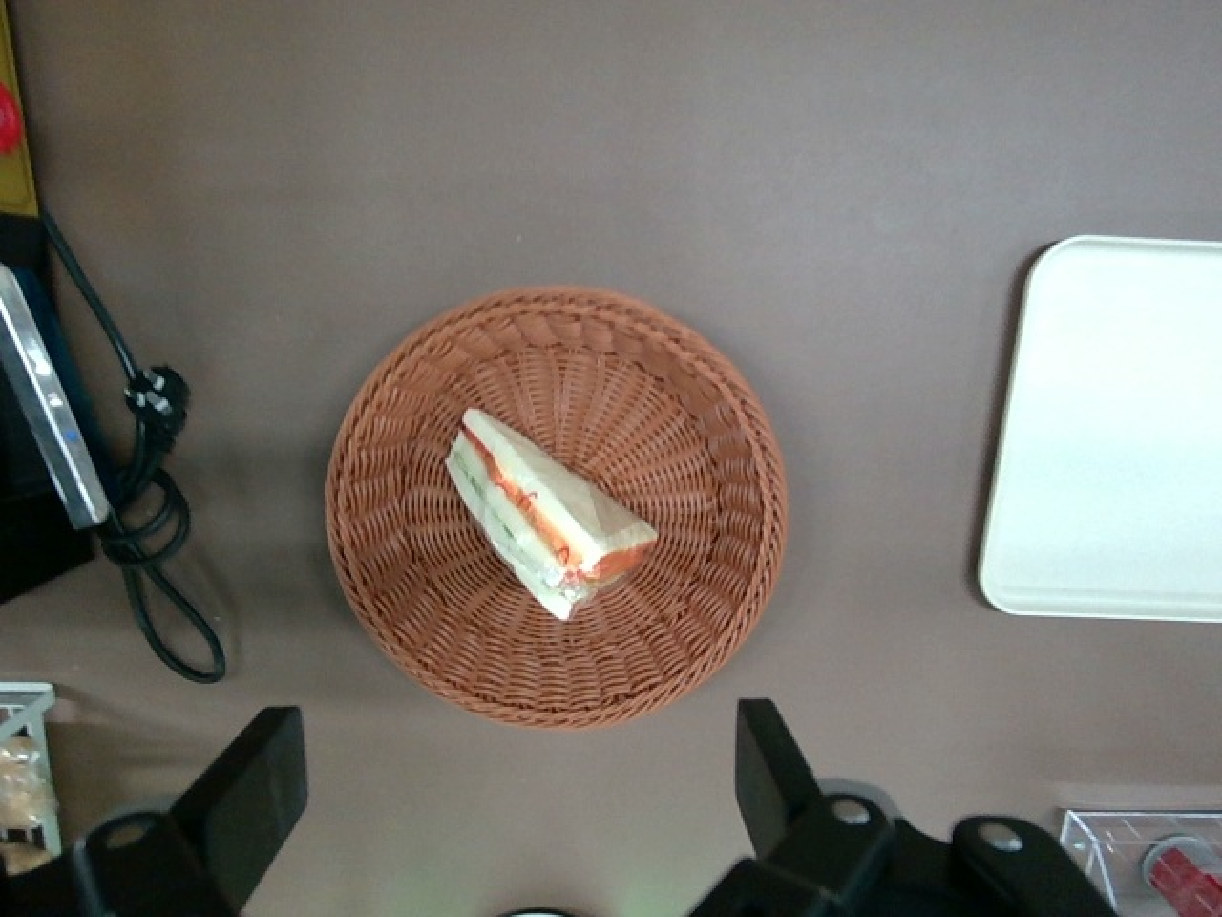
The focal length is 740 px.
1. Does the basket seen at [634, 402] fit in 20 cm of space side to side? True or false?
false
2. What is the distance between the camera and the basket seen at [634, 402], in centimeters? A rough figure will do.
49
